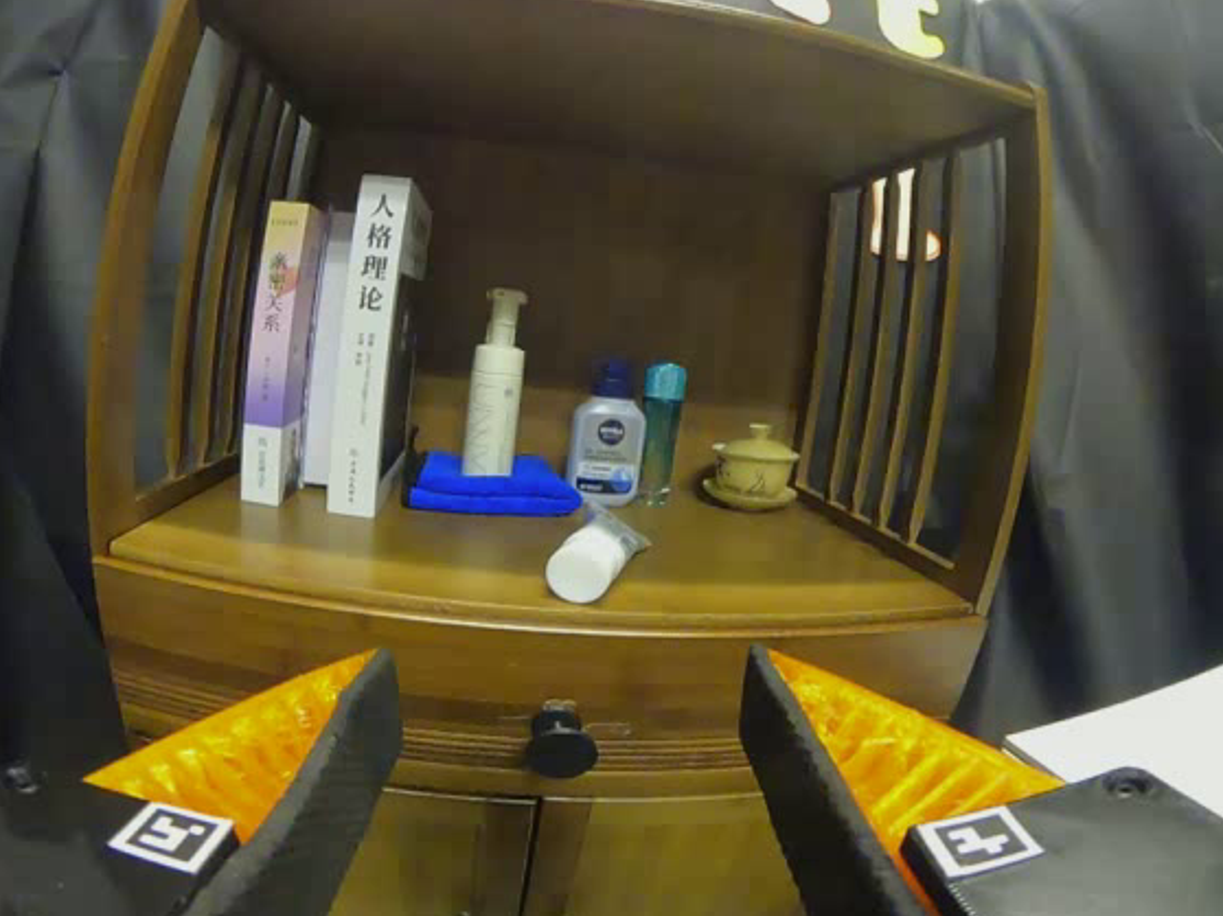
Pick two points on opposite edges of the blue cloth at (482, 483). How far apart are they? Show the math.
True size ≈ 12.0 cm
Endpoints: (415, 482), (571, 486)
Size in the image = √((571 − 415)² + (486 − 482)²) = 156 px
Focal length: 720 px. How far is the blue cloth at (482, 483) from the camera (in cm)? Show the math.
Distance from the camera = focal length × true size / size in the image = 720 × 12.0 / 156 = 55.4 cm
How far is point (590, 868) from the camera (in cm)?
35.7
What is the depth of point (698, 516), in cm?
60.1
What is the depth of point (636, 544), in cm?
44.0
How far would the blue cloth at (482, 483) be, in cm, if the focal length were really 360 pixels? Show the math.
Distance from the camera = focal length × true size / size in the image = 360 × 12.0 / 156 = 27.7 cm
